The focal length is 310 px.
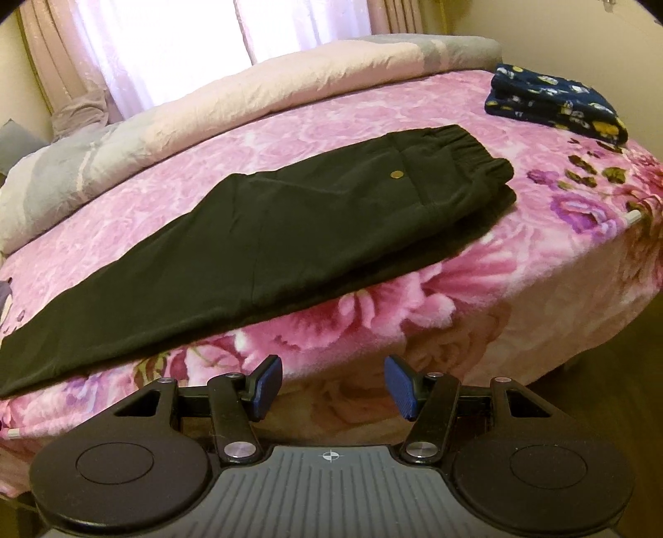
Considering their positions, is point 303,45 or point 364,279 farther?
point 303,45

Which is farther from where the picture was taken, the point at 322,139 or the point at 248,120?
the point at 248,120

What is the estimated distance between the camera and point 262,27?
1348mm

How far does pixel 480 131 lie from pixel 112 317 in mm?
638

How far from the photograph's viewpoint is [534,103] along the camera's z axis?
1.428 feet

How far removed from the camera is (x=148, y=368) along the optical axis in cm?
25.8

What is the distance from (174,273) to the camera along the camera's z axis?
0.336m

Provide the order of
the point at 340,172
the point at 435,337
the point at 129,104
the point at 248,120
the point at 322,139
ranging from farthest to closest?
the point at 129,104 > the point at 248,120 > the point at 322,139 > the point at 340,172 > the point at 435,337

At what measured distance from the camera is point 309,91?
723mm

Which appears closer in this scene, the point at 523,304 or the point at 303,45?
the point at 523,304

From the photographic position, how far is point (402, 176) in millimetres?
320

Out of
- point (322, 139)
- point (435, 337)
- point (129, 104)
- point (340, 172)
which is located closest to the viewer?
point (435, 337)

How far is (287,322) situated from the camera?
0.872ft

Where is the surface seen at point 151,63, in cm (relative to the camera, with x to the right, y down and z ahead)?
(-111.2, -136.6, 128.7)

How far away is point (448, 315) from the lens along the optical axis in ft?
0.798

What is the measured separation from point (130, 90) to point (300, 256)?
2024mm

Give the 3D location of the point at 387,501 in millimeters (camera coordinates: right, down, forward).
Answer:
(9, 37, 43)

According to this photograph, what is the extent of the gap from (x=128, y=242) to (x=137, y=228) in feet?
0.131

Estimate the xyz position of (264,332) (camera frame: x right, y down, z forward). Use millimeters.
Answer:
(-59, 40, 263)

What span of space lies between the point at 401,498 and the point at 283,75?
0.932 metres

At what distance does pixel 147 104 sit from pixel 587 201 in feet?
7.154

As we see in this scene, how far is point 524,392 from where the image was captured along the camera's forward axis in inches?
2.93

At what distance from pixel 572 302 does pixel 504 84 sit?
0.456 m
